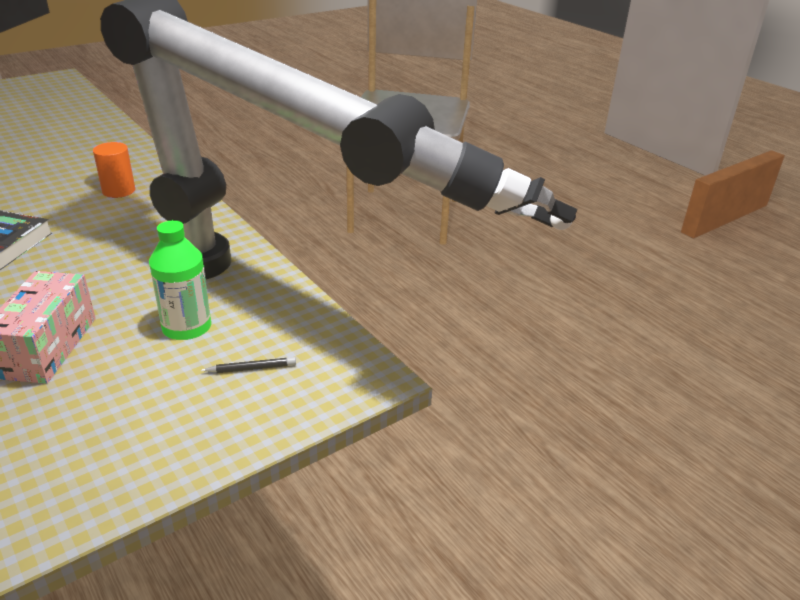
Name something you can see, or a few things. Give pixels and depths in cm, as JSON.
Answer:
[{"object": "box", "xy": [43, 325], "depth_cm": 82.3}, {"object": "cylinder", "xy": [114, 169], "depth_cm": 119.9}]

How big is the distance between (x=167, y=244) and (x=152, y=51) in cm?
22.9

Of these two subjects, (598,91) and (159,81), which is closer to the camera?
(159,81)

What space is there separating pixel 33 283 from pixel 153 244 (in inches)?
9.43

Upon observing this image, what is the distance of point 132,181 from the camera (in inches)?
48.70

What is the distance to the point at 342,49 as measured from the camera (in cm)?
506.9

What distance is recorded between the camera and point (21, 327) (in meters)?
0.815

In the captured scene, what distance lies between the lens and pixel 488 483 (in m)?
1.890

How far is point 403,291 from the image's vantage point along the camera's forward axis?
8.568 feet

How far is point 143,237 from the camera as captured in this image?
1.123 meters

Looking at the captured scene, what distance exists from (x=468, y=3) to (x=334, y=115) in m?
2.243

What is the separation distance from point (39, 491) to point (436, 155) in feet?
1.678

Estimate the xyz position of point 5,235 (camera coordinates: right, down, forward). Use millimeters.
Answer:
(-579, -95, 1065)

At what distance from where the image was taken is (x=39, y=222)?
1.100m

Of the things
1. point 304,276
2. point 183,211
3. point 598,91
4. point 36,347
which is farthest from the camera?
point 598,91

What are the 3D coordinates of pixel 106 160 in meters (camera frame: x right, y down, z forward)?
(-0.480, -0.228, 1.188)

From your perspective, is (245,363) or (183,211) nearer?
(245,363)

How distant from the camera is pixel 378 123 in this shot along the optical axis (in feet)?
2.251
